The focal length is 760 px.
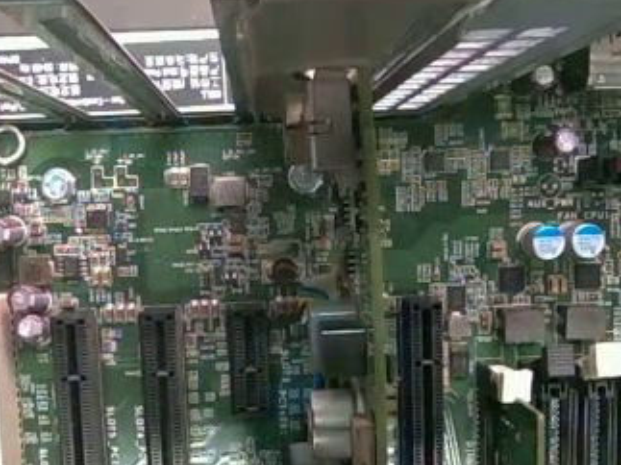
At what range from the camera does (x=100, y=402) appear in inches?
7.01

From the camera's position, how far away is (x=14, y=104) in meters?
0.151

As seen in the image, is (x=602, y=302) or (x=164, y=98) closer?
(x=164, y=98)

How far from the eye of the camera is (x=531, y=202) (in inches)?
7.28

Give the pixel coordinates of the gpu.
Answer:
(362,379)

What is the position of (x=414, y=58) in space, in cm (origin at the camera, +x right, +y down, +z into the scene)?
(1.4, -2.4, 10.6)

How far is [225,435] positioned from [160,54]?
0.302 ft

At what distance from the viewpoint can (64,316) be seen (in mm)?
173

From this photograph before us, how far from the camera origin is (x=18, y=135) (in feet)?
0.574

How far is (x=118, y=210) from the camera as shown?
178mm

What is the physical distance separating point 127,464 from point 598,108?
142 mm

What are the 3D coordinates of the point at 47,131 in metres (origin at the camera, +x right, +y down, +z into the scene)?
(-0.062, -0.024, 0.176)

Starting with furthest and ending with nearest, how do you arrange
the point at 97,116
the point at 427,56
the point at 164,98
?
the point at 97,116
the point at 164,98
the point at 427,56

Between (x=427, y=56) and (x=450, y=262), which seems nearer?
(x=427, y=56)

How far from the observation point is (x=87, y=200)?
17.7 centimetres

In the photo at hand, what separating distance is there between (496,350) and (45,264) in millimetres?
111

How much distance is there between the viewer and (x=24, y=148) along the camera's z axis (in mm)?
175

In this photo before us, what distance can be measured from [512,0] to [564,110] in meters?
0.115
